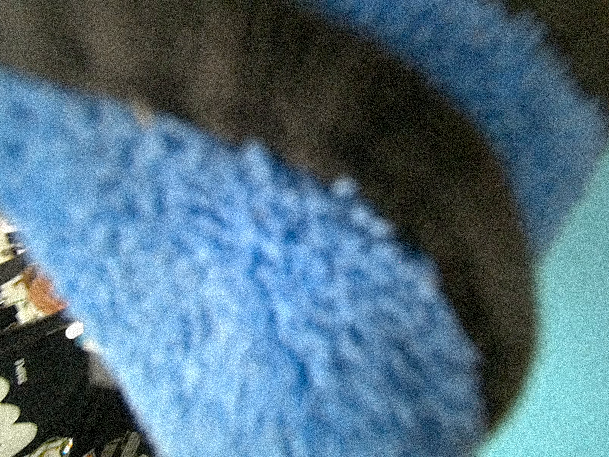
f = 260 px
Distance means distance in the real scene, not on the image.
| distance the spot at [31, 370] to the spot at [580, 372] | 1127 millimeters |
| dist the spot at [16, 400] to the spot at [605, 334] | 1154 millimeters |
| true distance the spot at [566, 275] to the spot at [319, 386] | 208 millimeters |
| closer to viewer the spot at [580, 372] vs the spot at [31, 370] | the spot at [580, 372] |
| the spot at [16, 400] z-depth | 687 millimeters |
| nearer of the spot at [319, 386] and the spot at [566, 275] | the spot at [319, 386] |
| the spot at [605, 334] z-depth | 165 millimeters |
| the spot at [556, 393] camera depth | 184 millimeters |
